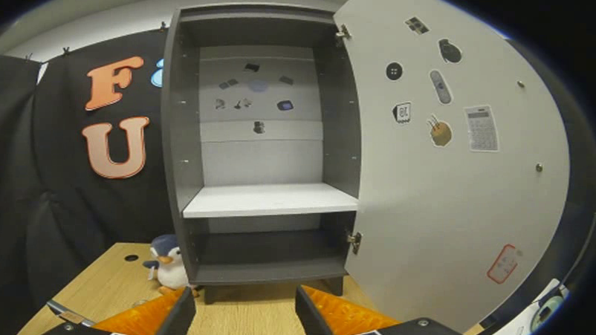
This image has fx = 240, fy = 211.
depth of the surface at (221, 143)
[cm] The depth is 79.1 centimeters.
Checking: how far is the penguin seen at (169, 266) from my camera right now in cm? 51.8 centimeters or so.
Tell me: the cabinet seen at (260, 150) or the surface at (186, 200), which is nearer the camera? The surface at (186, 200) is in front.
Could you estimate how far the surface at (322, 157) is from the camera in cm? Its depth is about 85.5 centimeters.
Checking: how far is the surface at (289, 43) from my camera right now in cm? Somewhere near 76.7 centimeters.
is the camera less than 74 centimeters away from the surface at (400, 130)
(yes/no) yes
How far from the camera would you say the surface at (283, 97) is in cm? 81.8 centimeters.
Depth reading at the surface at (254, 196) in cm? The depth is 63.2 centimeters.
